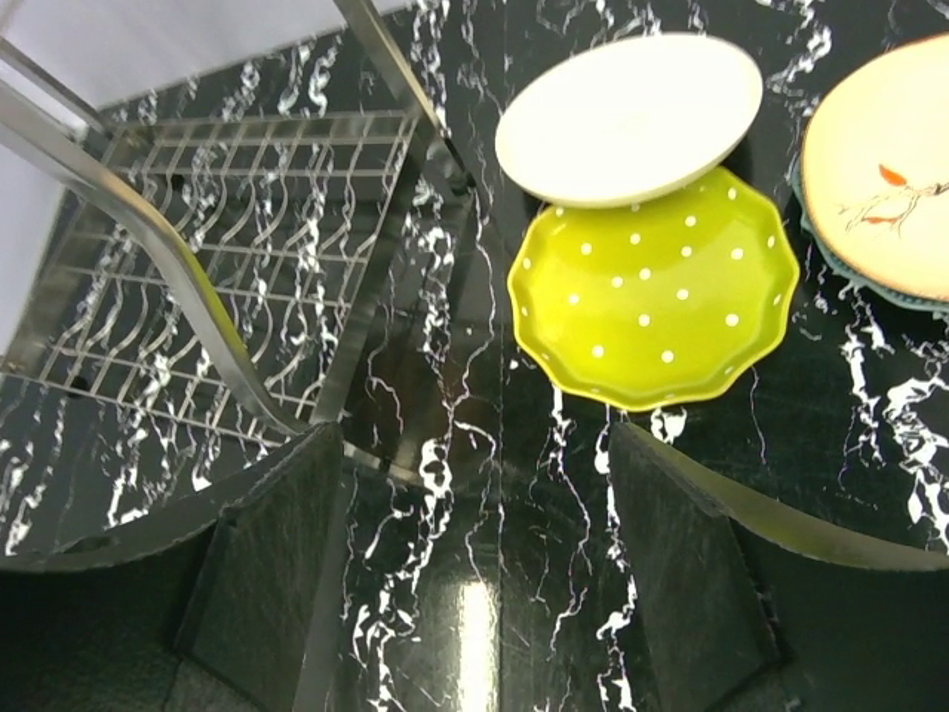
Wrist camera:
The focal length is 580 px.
Which side of the image has the lime dotted plate seen at [647, 304] in it, right or left?
A. left B. right
B. right
Which side of the frame should the arm head for if it wants to avoid the lime dotted plate seen at [647, 304]: right or left?
A. right B. left
B. left
